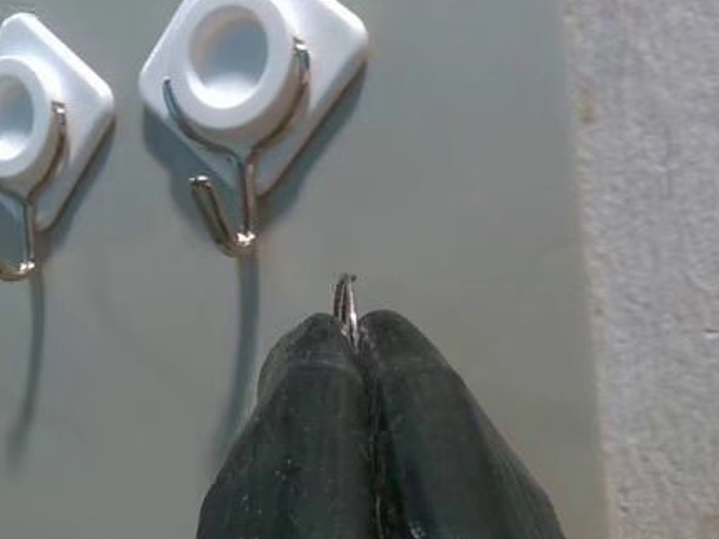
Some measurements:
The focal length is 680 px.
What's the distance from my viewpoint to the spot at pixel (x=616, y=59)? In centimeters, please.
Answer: Roughly 12 cm.
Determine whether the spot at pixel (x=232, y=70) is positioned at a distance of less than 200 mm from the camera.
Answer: Yes.
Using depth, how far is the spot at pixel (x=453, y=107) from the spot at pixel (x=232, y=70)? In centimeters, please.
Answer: Roughly 5 cm.
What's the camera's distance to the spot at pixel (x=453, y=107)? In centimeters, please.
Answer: Roughly 12 cm.
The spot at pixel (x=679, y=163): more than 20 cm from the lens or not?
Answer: No.
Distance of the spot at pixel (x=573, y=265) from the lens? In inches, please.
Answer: Roughly 4 in.
